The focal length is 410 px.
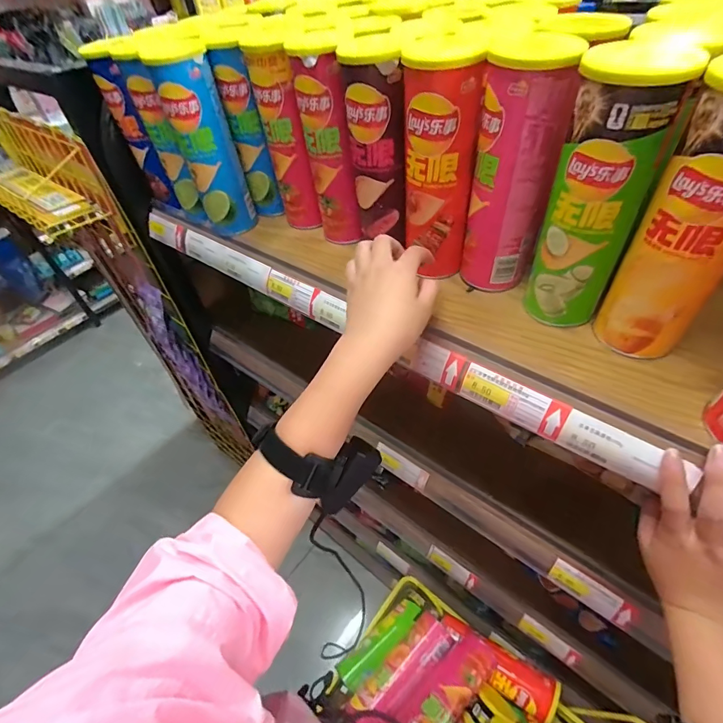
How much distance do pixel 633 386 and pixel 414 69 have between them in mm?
325

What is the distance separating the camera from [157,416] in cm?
189.5

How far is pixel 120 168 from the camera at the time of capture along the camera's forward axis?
2.237 feet

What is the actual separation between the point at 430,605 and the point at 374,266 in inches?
26.77

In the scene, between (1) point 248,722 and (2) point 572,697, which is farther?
(2) point 572,697

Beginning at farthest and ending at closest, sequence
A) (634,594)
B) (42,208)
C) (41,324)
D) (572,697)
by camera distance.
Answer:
(41,324) > (572,697) > (42,208) > (634,594)

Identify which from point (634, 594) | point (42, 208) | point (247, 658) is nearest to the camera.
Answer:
point (247, 658)

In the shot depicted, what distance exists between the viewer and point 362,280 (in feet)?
1.212

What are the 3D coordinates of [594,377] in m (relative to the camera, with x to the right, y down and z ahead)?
(0.207, 0.014, 0.363)

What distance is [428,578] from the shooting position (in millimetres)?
971

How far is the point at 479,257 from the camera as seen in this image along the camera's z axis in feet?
1.388

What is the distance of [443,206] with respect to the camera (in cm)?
40.1

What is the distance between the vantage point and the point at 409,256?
0.370 metres

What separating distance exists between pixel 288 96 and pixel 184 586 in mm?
464

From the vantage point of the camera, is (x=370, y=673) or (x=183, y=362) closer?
(x=370, y=673)

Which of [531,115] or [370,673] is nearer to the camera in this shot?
[531,115]

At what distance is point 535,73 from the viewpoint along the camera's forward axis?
29.1cm

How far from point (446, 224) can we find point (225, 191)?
0.298 metres

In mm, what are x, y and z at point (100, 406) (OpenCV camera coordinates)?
(-1202, 207, 1869)

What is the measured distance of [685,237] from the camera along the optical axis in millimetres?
279

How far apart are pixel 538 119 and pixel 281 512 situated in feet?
1.210

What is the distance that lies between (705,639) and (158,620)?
37.9 centimetres

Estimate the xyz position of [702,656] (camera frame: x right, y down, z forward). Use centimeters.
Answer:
(24.5, 21.1, 29.2)
